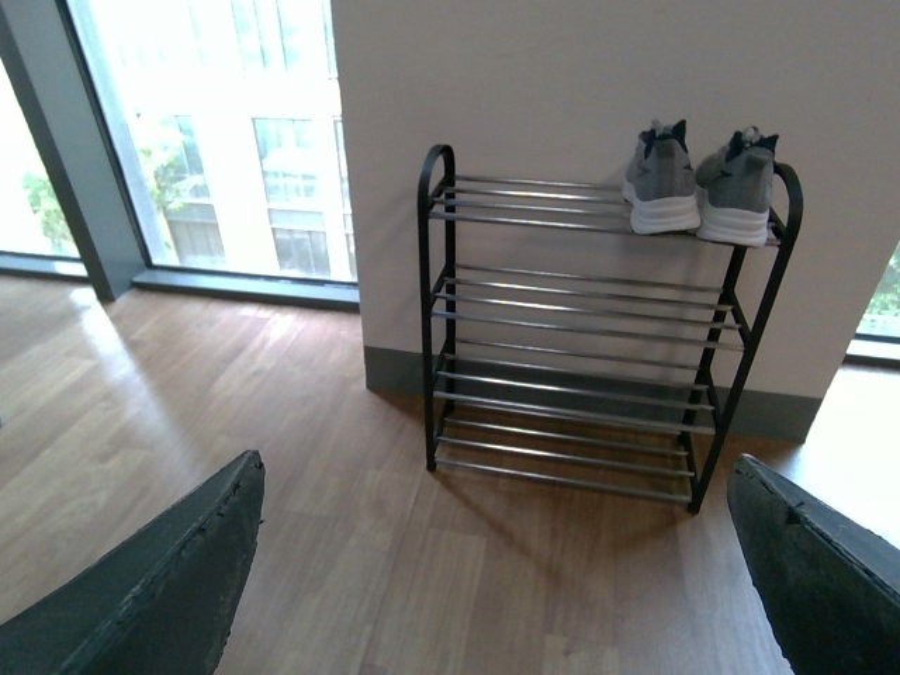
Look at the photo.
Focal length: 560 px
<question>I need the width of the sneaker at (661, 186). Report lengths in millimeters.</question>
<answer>Approximately 76 mm</answer>
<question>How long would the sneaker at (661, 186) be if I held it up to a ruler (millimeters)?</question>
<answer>Approximately 121 mm</answer>
